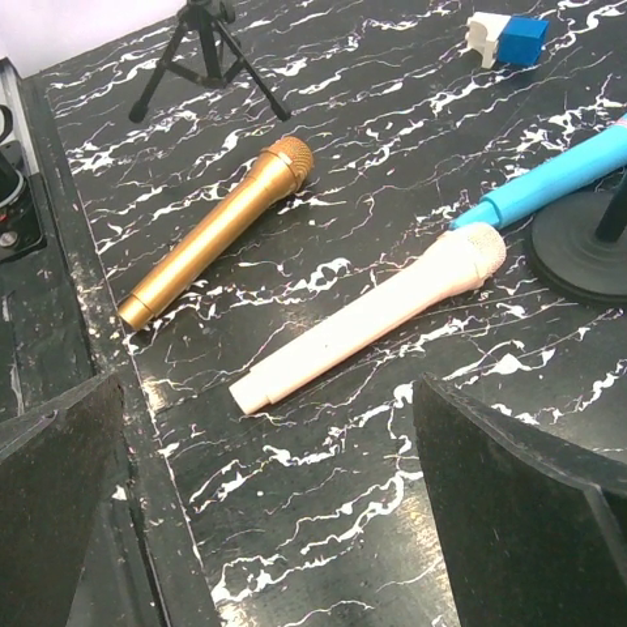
**Question:** Robot, how far are your fingertips from the gold microphone at column 278, row 173? A rough figure will do. Answer in a sentence.
**Answer:** The distance separating the gold microphone at column 278, row 173 from the fingertips is 35 cm.

**Question:** Robot, how far are your fingertips from the pale pink-cream microphone at column 465, row 255? A rough figure will do. Answer in a sentence.
**Answer:** The distance separating the pale pink-cream microphone at column 465, row 255 from the fingertips is 28 cm.

**Question:** Robot, how far are your fingertips from the blue microphone at column 604, row 153? A rough figure will do. Answer in a sentence.
**Answer:** The distance separating the blue microphone at column 604, row 153 from the fingertips is 42 cm.

